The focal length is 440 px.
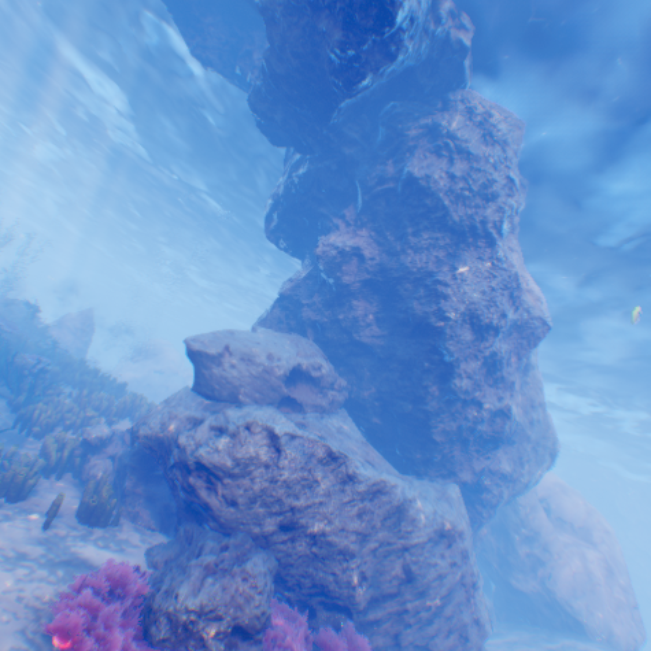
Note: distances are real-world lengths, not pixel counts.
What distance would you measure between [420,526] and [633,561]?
3974 centimetres

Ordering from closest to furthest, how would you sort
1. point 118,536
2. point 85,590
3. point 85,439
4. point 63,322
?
point 85,590, point 118,536, point 85,439, point 63,322

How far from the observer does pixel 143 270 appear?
50.8 m

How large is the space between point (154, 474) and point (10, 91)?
24.1m

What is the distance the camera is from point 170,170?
22.9 m

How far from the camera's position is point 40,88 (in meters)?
20.5

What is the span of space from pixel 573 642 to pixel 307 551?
10614mm

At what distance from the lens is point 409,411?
11197 millimetres

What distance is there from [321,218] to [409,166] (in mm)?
2873

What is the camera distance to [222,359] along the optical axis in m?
10.0

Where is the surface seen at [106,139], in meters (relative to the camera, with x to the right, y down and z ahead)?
(-11.91, -10.18, 22.65)

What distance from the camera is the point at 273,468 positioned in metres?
7.84

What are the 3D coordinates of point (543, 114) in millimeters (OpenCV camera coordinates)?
(5547, -5410, 10759)

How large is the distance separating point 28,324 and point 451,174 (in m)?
17.8

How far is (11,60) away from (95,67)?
6.03 m

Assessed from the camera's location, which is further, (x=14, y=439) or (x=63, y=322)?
(x=63, y=322)

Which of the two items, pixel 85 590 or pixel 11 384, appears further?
pixel 11 384

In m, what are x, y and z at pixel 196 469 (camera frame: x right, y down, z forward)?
(-2.23, 2.43, 7.82)

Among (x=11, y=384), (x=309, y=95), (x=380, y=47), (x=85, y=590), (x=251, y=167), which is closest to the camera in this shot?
(x=85, y=590)

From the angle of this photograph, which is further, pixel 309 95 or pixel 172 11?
pixel 172 11

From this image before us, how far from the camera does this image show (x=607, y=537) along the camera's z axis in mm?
18326

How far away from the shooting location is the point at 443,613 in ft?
31.4

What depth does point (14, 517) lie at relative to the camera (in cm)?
790
